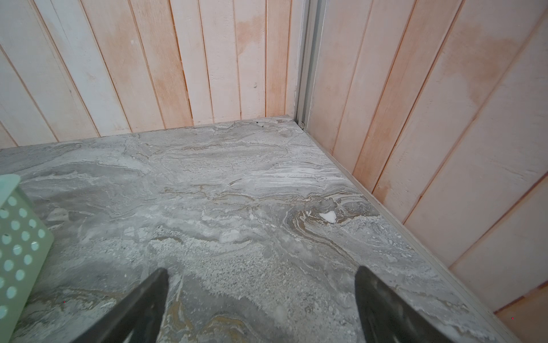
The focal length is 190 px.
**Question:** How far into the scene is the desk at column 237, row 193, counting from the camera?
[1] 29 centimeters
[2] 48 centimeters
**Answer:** 1

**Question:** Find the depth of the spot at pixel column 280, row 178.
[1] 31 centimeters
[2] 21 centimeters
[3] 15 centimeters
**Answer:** 1

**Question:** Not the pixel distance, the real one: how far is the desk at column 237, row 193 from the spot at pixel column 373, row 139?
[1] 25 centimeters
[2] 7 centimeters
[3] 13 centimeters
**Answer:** 1

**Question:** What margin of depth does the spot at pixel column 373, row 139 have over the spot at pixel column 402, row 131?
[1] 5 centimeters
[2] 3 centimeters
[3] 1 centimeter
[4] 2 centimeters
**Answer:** 1

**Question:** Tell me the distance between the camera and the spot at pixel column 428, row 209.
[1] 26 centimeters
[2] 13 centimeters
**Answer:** 1

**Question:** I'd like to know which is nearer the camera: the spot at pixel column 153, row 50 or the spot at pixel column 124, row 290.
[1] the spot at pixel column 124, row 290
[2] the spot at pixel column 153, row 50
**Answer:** 1

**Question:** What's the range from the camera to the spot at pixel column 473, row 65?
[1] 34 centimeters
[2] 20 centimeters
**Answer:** 2

